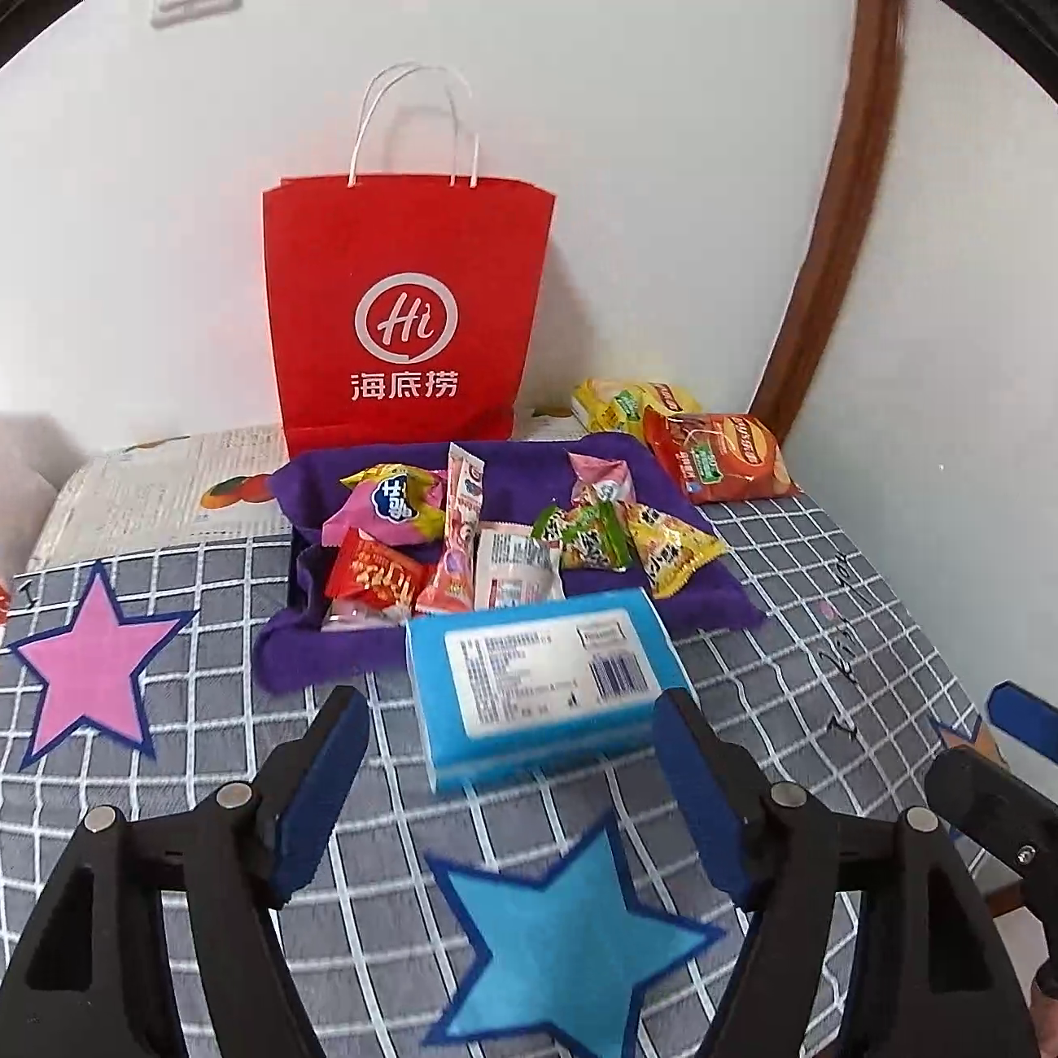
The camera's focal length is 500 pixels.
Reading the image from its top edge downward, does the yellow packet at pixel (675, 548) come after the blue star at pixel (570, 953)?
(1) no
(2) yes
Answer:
1
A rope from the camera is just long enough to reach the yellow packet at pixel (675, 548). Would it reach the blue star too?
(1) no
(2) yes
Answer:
2
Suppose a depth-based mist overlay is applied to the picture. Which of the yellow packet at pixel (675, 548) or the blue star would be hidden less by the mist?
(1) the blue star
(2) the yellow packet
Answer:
1
